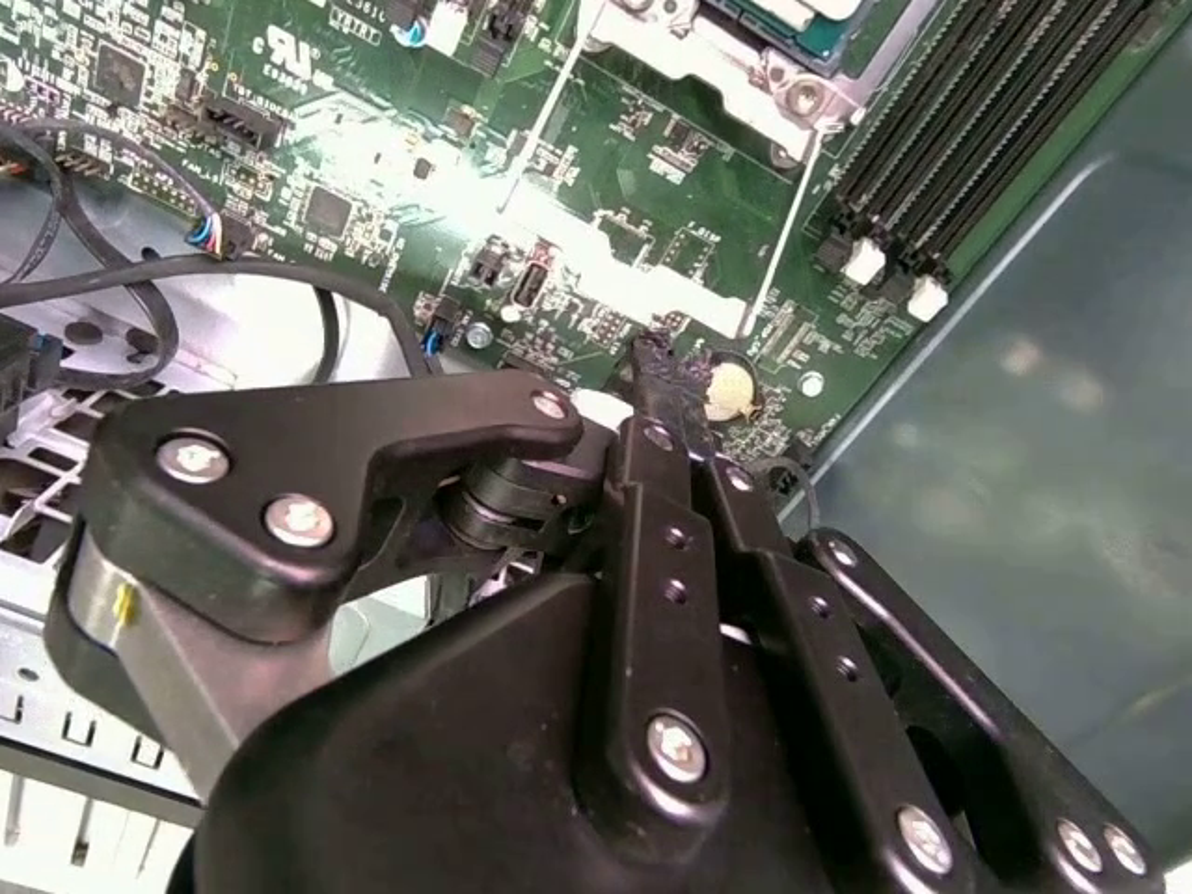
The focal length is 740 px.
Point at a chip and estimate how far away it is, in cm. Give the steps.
Pixel: (328, 213)
Opposite edges: (308, 204), (348, 224)
Apparent span = √((348 - 308)² + (224 - 204)²) = 45 px
Physical span ≈ 1.2 cm
Depth = focal length × physical span / apparent span = 740 × 1.2 / 45 = 19.7 cm
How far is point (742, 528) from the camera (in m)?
0.112
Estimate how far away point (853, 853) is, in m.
0.064
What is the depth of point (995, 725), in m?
0.093
